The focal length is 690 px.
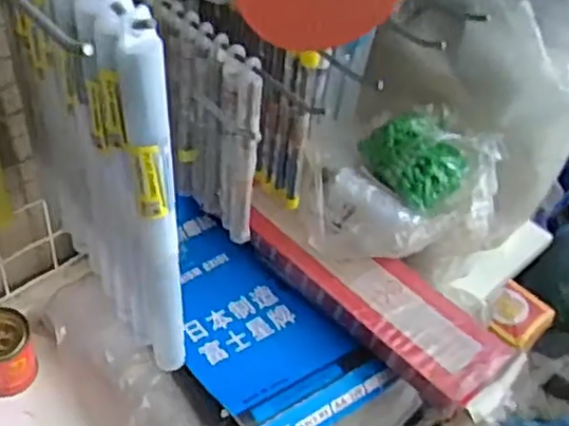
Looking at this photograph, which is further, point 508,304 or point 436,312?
point 508,304

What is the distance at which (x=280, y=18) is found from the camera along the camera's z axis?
39.4 centimetres

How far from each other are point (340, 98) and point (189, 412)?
1.069 feet

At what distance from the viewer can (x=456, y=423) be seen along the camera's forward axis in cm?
58.9

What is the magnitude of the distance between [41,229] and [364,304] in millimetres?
313

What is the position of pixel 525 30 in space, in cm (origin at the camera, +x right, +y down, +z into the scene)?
(21.1, -16.1, 63.7)

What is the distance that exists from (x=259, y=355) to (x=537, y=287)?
69.5 cm

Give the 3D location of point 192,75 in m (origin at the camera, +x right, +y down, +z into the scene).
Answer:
(-0.070, -0.104, 0.524)

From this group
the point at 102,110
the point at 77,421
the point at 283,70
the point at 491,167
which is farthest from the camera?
the point at 491,167

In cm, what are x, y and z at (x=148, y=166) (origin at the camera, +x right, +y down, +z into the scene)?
(-7.0, -2.4, 34.9)

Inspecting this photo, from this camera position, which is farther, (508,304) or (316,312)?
(508,304)

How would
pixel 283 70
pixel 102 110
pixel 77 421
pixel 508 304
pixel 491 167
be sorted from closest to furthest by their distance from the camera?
pixel 102 110
pixel 283 70
pixel 77 421
pixel 491 167
pixel 508 304

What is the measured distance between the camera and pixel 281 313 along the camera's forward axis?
2.179 ft

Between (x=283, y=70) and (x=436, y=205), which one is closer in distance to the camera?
(x=283, y=70)

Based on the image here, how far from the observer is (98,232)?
47.0cm

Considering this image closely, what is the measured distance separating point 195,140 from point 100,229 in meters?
0.14

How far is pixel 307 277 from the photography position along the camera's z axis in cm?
65.7

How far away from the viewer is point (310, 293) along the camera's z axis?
658 millimetres

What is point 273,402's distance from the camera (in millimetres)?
580

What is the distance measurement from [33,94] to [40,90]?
0.02 m

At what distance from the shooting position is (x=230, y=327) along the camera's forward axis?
64.2 cm

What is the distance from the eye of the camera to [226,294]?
2.209ft

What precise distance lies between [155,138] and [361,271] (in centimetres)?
37.4
